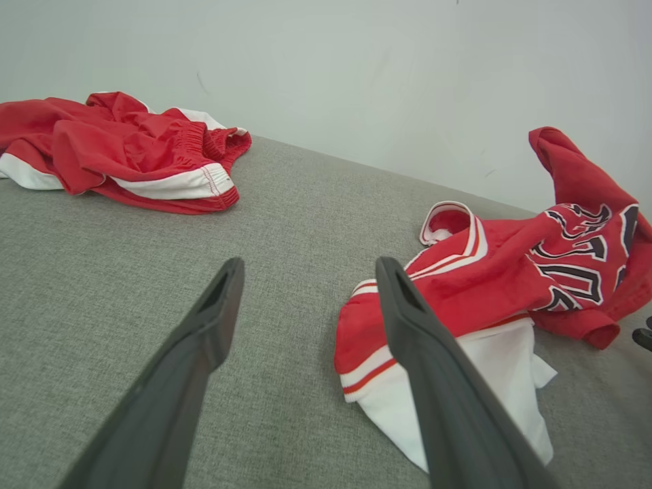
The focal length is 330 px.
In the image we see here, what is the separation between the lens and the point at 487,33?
522 mm

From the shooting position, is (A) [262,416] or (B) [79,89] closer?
(A) [262,416]

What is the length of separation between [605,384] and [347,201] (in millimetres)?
241

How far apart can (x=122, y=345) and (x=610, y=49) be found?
75.6cm

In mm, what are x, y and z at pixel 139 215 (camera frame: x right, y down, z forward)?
(-139, -22, 233)

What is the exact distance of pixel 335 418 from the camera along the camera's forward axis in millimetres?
162

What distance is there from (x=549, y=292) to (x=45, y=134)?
0.385 metres

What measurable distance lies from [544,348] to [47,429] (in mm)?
290

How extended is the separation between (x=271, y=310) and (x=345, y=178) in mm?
217

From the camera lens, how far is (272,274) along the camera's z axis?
0.721 ft

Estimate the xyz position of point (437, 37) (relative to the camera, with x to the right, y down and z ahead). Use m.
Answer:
(0.175, -0.329, 0.529)

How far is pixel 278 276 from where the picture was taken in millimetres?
219

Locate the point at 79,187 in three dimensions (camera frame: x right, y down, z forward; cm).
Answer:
(-18.1, -4.2, 22.5)

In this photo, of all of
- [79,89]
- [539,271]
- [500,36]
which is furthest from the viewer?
[79,89]

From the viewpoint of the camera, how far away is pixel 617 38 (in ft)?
1.684

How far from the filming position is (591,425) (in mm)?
192

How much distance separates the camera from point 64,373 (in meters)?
0.143

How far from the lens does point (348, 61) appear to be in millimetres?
549

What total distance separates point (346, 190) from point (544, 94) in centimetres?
44.8

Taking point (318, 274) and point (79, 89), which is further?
point (79, 89)

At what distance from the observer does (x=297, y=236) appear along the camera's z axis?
258 mm

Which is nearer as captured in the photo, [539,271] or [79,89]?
[539,271]

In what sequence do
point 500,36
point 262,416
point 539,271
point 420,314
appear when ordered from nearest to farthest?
point 420,314, point 262,416, point 539,271, point 500,36
